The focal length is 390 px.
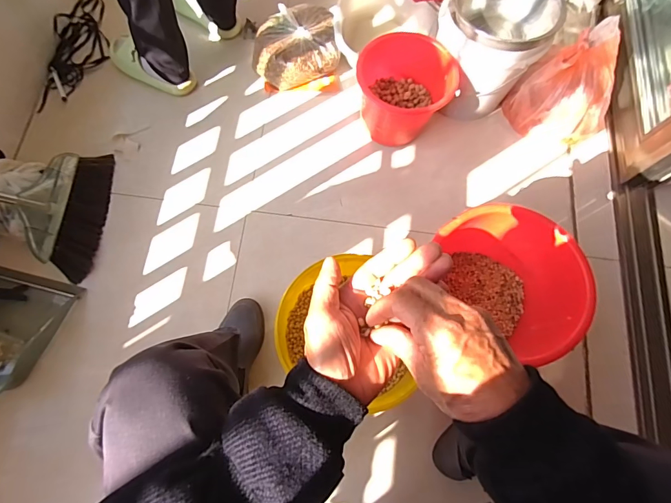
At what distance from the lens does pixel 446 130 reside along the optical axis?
1055mm

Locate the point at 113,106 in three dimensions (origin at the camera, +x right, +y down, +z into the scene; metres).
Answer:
(-0.587, -0.379, 0.990)

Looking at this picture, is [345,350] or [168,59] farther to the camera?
[168,59]

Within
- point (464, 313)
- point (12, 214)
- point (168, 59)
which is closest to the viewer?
point (464, 313)

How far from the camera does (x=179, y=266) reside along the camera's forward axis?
2.898 feet

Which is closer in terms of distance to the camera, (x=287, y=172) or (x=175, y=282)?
(x=175, y=282)

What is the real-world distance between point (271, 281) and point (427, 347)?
63.1cm

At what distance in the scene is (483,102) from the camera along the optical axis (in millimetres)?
996

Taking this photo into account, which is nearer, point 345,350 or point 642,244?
point 345,350

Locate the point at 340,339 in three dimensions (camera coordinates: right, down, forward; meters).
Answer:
(0.003, 0.071, 0.313)

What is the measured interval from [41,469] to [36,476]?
17 millimetres

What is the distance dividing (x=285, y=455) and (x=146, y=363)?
152 mm

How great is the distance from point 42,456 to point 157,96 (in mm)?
963

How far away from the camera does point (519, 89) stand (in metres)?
0.998

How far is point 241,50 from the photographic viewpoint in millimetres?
1085

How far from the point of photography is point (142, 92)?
1.003 meters

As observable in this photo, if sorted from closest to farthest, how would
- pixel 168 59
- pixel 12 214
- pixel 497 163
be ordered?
pixel 12 214 → pixel 168 59 → pixel 497 163

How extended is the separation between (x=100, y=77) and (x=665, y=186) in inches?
57.16

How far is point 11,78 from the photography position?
89.8cm

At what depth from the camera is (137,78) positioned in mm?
1007

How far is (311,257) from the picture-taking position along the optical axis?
915mm

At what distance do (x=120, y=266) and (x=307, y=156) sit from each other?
0.530m

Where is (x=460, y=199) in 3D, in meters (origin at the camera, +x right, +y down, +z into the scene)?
(0.302, -0.126, 1.000)
